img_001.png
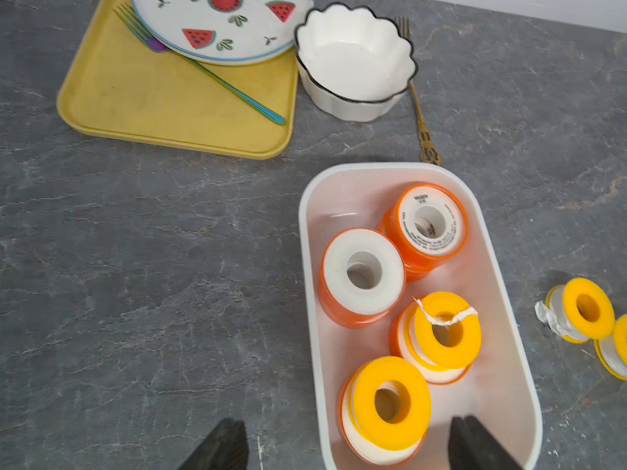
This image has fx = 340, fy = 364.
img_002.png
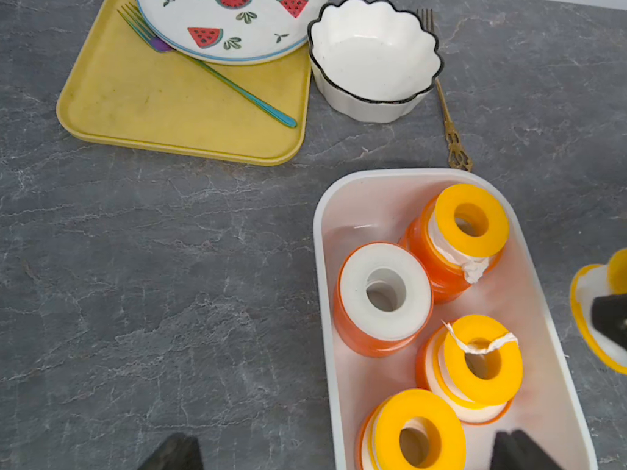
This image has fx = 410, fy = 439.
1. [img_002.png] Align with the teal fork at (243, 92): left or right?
Left
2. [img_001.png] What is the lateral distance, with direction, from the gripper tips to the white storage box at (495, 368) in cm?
Right: 12.5 centimetres
